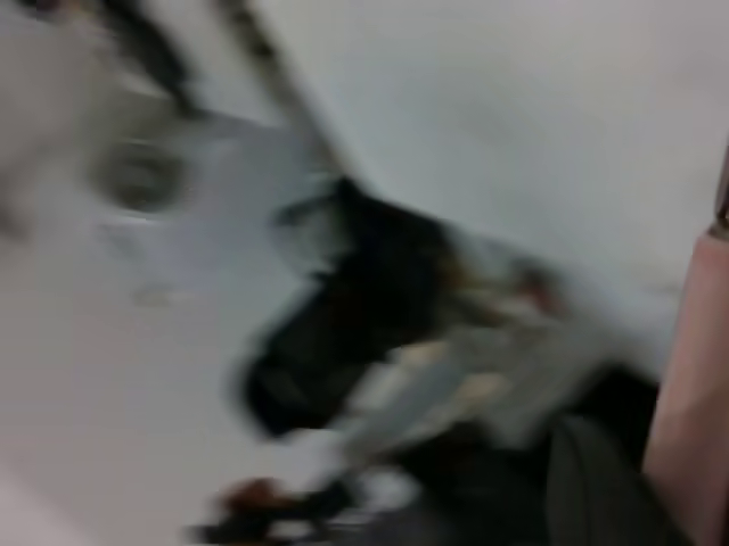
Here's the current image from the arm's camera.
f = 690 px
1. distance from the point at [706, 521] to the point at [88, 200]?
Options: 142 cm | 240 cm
142 cm
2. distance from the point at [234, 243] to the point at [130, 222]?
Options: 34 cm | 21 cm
21 cm
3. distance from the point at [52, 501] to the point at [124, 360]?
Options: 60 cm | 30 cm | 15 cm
30 cm
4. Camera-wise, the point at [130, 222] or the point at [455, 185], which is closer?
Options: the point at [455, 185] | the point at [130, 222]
the point at [455, 185]
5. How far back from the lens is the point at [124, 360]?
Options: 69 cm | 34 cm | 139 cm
139 cm
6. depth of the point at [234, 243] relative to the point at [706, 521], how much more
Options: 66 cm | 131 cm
131 cm
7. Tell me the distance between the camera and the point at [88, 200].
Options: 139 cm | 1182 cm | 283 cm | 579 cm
139 cm
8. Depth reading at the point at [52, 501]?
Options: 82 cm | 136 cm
136 cm
